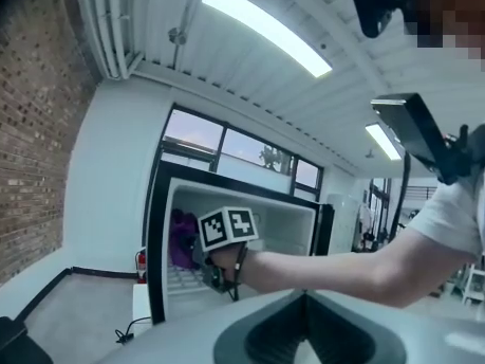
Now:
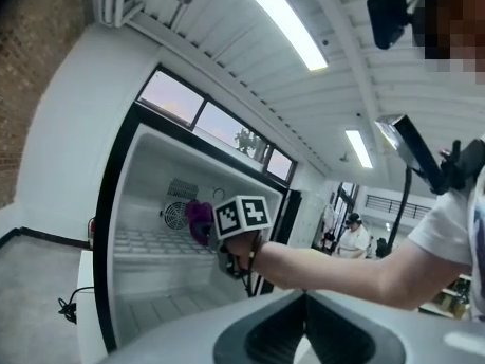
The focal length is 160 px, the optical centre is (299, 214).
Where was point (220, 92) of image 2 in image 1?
[236, 117]
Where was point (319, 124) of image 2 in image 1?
[337, 126]
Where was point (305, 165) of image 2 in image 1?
[332, 169]
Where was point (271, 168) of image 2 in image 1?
[299, 179]
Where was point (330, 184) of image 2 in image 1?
[360, 183]
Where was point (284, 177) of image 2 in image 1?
[314, 184]
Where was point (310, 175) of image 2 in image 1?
[338, 178]
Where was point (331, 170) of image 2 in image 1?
[359, 169]
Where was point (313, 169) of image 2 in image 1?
[340, 172]
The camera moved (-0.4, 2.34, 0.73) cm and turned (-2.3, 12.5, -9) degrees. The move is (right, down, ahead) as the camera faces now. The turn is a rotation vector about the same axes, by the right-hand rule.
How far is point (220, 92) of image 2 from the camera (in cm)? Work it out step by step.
In image 1: (236, 117)
Lens distortion: too large to triangulate
Depth by eye ~ 175.1 cm
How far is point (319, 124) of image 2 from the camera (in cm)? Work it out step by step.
In image 1: (337, 126)
Lens distortion: too large to triangulate
Depth by eye ~ 232.9 cm
